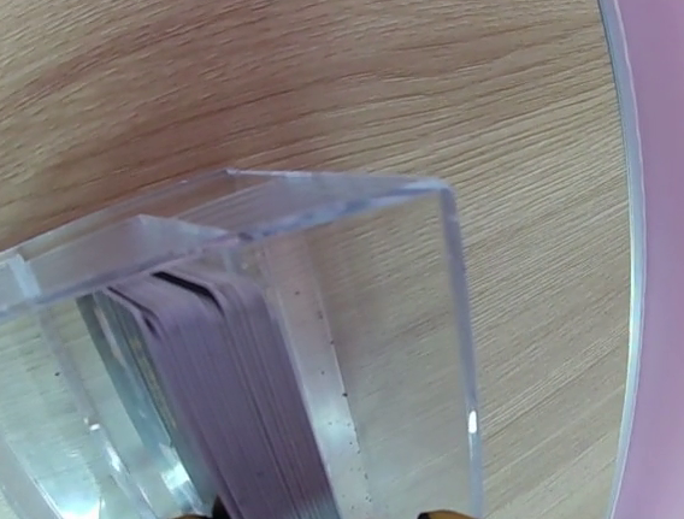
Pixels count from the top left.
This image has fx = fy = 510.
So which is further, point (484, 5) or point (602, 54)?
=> Point (602, 54).
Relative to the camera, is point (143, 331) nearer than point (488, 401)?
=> Yes.
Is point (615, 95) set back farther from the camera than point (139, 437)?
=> Yes.
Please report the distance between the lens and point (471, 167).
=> 15.1cm.
